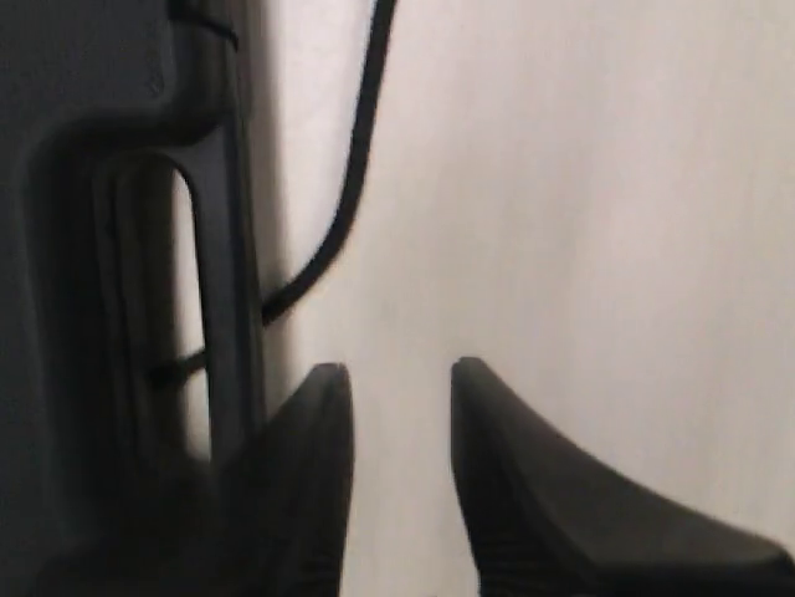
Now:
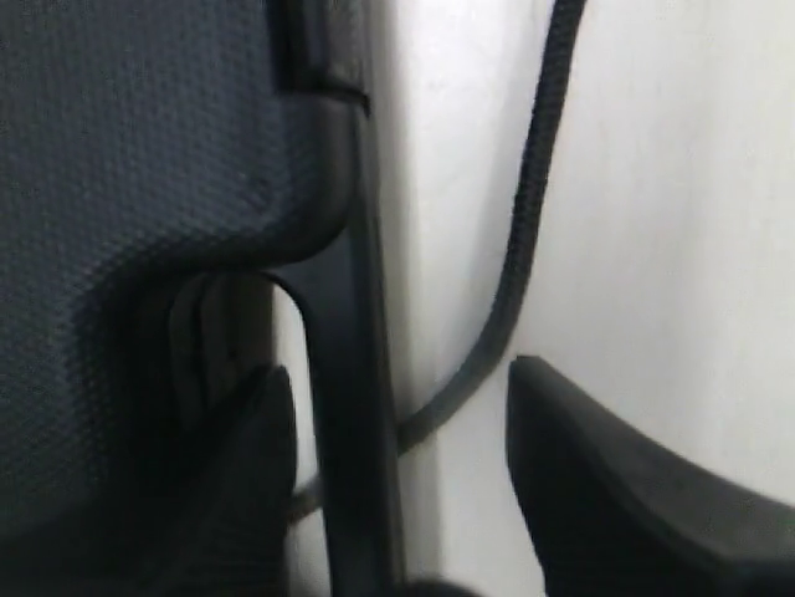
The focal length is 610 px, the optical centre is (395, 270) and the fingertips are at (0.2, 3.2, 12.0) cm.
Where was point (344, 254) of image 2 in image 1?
[220, 150]
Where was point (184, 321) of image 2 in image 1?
[104, 191]
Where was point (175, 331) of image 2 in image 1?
[97, 196]
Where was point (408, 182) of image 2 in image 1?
[276, 117]
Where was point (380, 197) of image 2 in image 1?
[252, 125]
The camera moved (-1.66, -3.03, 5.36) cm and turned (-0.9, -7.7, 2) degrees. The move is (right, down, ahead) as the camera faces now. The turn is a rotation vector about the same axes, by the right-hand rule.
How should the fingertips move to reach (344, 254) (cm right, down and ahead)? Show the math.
Same point in image 1: (220, 150)
Lens distortion: small
Corrected for the turn = (220, 150) rotated by (0.9, 7.7, -2) degrees = (301, 148)
Shift in y = 148 - 254 = -106 px
Pixels from centre = 148 - 270 = -122 px
Depth = (focal length * move down - pixels from centre * move ahead) / shift = (610 * (-3.03) - (-122) * 5.36) / (-106) = (-1848.3 - (-653.92)) / (-106) = -1194.38 / (-106) = 11.3 cm
Right of the camera = (x - centre x) * depth / focal length = (344 - 395) * 11.3 / 610 = -0.9 cm
Down from the camera = (y - centre y) * depth / focal length = (254 - 270) * 11.3 / 610 = -0.3 cm
From the fingertips = (right, down, depth) - fingertips = (-0.9, -0.3, 11.3) - (0.2, 3.2, 12.0) = (-1.1, -3.5, -0.7) cm
Between the fingers? no
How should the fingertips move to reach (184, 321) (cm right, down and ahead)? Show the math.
Same point in image 1: (104, 191)
Lens distortion: small
Corrected for the turn = (104, 191) rotated by (0.9, 7.7, -2) degrees = (196, 194)
Shift in y = 194 - 321 = -127 px
Pixels from centre = 194 - 270 = -76 px
Depth = (focal length * move down - pixels from centre * move ahead) / shift = (610 * (-3.03) - (-76) * 5.36) / (-127) = (-1848.3 - (-407.36)) / (-127) = -1440.94 / (-127) = 11.3 cm
Right of the camera = (x - centre x) * depth / focal length = (184 - 395) * 11.3 / 610 = -3.9 cm
Down from the camera = (y - centre y) * depth / focal length = (321 - 270) * 11.3 / 610 = 0.9 cm
From the fingertips = (right, down, depth) - fingertips = (-3.9, 0.9, 11.3) - (0.2, 3.2, 12.0) = (-4.1, -2.3, -0.7) cm
Between the fingers? no
